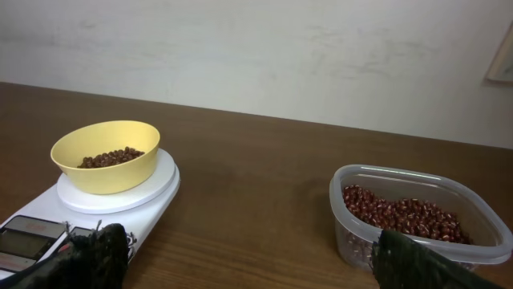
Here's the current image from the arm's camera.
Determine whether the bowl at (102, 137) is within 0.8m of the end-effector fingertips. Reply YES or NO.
YES.
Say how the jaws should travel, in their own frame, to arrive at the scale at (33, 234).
Left 0.234m / down 0.128m / forward 0.134m.
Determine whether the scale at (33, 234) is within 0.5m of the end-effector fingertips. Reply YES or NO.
YES.
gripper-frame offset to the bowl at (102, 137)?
Left 0.214m / down 0.071m / forward 0.259m.
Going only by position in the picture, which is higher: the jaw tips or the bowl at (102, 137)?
The bowl at (102, 137).
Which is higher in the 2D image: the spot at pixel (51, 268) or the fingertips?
The fingertips.
